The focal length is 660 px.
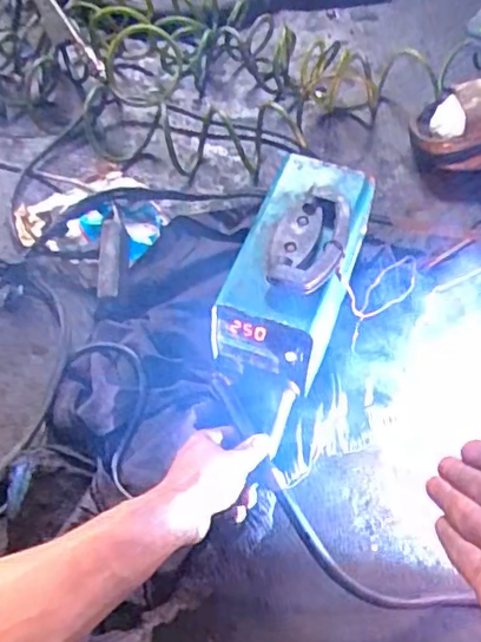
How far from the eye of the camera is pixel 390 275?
0.714 metres

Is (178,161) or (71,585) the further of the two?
(178,161)

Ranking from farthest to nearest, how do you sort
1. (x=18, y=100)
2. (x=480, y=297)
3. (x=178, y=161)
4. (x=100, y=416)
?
(x=18, y=100)
(x=178, y=161)
(x=480, y=297)
(x=100, y=416)

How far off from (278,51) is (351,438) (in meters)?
0.592

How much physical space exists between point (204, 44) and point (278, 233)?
473mm

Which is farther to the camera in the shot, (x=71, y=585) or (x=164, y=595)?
(x=164, y=595)

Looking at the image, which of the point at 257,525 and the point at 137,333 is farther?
the point at 137,333

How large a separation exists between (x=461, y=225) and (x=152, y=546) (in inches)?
23.02

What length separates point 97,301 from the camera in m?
0.781

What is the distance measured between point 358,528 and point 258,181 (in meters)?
0.471

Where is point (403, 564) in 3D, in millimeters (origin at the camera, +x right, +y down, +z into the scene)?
(163, 242, 638)

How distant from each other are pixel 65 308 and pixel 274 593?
397mm

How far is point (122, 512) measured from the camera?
0.488 m

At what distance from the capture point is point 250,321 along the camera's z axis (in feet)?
2.060

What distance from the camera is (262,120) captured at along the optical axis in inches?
36.50

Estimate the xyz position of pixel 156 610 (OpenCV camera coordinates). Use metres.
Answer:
(-0.075, 0.263, 0.598)

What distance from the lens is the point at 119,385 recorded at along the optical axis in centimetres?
69.9

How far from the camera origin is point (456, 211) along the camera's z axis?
865 millimetres

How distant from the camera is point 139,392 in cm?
69.7

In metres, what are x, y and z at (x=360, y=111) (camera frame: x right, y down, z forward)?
(0.173, -0.299, 0.945)

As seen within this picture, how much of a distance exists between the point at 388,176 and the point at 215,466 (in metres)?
0.517

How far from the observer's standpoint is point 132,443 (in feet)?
2.195

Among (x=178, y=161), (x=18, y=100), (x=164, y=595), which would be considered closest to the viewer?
(x=164, y=595)
